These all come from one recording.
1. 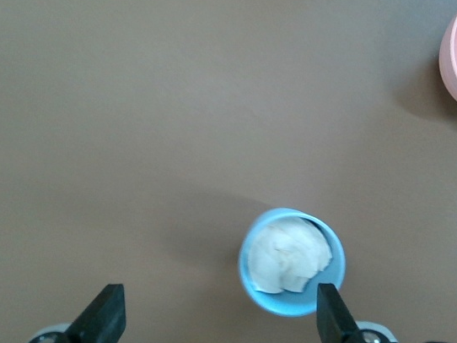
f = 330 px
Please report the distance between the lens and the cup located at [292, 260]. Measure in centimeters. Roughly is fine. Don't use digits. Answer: Twenty-eight centimetres.
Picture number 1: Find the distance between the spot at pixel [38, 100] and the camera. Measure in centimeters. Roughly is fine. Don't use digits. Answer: Thirty-five centimetres.
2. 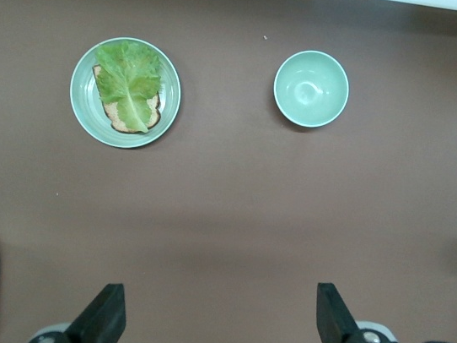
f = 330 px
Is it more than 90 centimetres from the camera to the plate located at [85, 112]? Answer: No.
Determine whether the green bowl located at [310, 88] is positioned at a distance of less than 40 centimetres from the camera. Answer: No.
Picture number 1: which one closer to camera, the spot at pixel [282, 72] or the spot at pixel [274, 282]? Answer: The spot at pixel [274, 282].
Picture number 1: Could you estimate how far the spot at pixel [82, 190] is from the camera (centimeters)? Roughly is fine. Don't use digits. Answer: Thirty-six centimetres.
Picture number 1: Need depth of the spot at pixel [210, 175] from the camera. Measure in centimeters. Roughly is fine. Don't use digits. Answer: Thirty-five centimetres.
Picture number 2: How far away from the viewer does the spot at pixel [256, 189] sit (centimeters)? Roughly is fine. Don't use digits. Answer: Sixty-four centimetres.
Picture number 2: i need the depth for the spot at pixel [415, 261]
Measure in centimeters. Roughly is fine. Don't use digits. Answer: Sixty-five centimetres.
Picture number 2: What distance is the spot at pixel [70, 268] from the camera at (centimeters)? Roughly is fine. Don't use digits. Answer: Sixty-four centimetres.
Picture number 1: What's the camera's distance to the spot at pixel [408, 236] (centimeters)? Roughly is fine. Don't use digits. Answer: Thirty-four centimetres.
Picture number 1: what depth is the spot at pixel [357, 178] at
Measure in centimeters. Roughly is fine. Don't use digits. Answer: Thirty-four centimetres.
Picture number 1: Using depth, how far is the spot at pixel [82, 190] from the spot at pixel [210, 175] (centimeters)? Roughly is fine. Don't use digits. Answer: Fourteen centimetres.
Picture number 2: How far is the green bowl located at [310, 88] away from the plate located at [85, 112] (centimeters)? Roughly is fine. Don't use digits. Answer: Forty-two centimetres.
